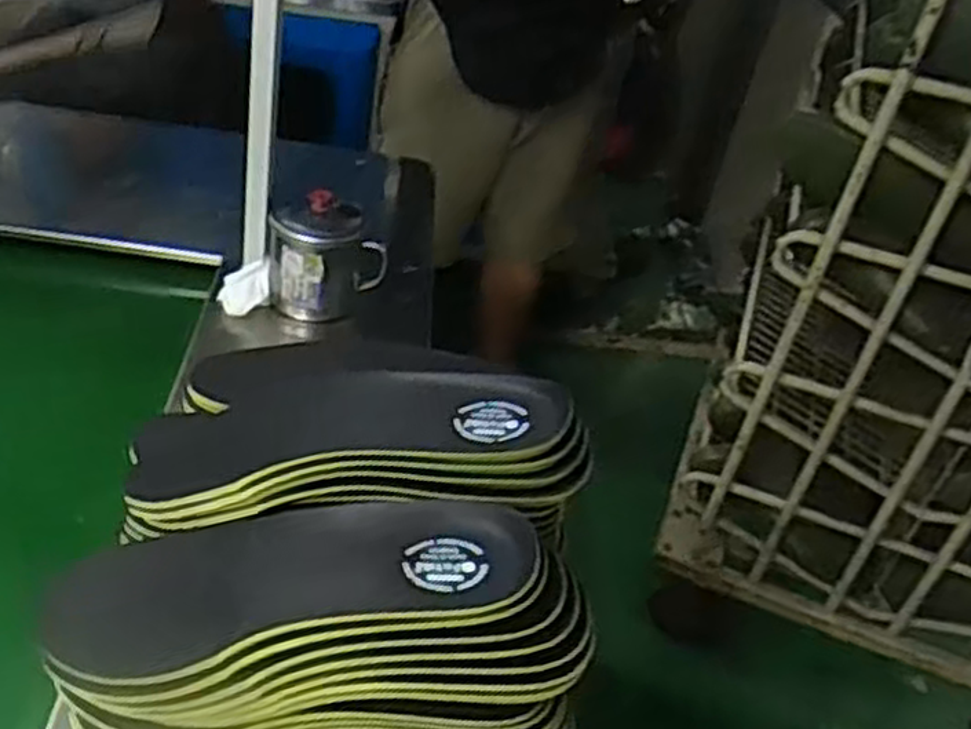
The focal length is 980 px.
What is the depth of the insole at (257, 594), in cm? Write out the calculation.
Opposite edges: (39, 632), (541, 541)
Real size ~ 27.0 cm
Apparent size = sqrt((541 - 39)**2 + (632 - 541)**2) = 510 px
Distance = focal length * real size / apparent size = 980 * 27.0 / 510 = 51.9 cm
